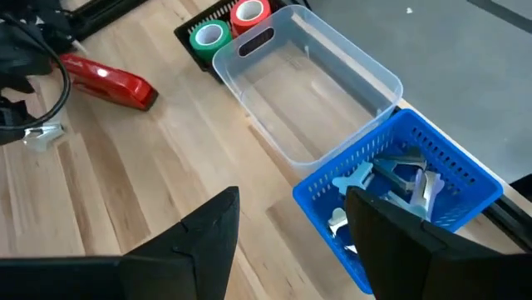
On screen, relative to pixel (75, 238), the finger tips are higher.
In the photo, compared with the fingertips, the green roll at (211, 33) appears higher.
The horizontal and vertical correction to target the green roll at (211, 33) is 4 inches left and 3 inches up.
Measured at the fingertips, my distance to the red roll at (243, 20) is 14 inches.
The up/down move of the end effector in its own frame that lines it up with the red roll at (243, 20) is 4 inches up.
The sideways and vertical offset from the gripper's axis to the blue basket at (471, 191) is 7 inches right and 3 inches down.
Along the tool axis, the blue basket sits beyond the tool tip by 5 inches.
